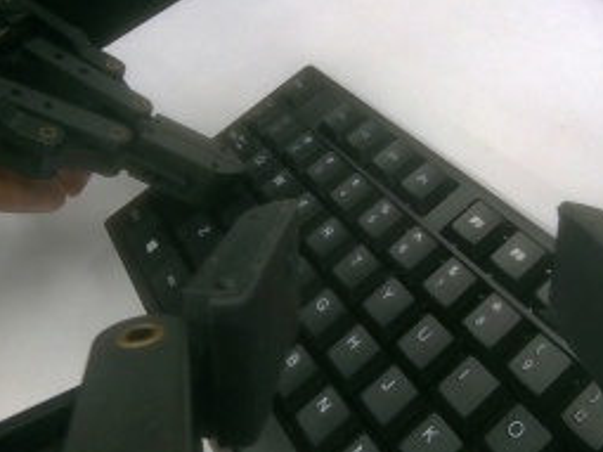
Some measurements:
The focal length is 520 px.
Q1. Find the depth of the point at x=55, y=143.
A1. approximately 18.2cm

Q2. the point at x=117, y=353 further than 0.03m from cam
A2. yes

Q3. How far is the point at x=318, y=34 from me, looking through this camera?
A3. approximately 31.1cm

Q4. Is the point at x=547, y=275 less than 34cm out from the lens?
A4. yes

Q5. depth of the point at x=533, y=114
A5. approximately 21.6cm

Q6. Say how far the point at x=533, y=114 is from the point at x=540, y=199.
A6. approximately 4.8cm

